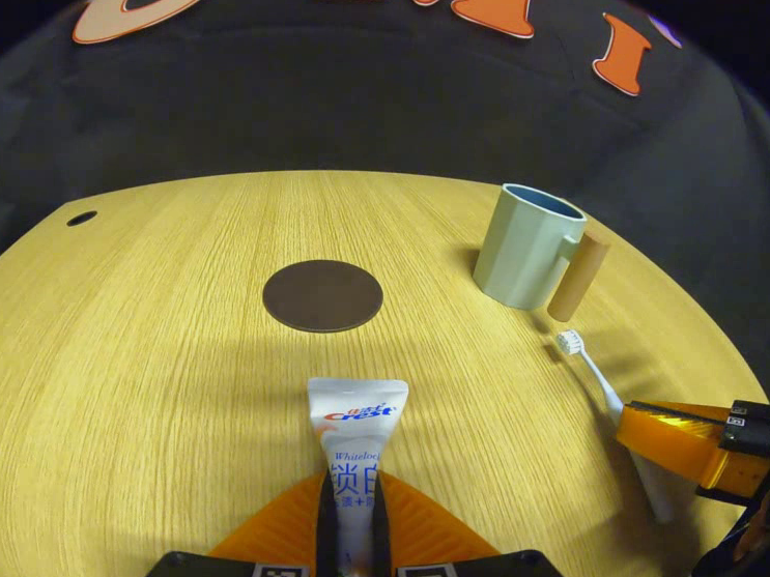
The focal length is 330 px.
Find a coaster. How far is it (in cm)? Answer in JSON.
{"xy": [322, 296], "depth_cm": 24.2}
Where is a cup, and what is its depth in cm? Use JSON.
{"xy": [525, 244], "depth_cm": 21.6}
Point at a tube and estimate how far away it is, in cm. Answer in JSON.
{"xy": [353, 442], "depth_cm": 13.8}
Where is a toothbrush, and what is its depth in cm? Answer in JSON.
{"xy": [592, 371], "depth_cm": 19.2}
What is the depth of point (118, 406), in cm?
15.9
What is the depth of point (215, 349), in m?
0.199
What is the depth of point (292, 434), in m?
0.163
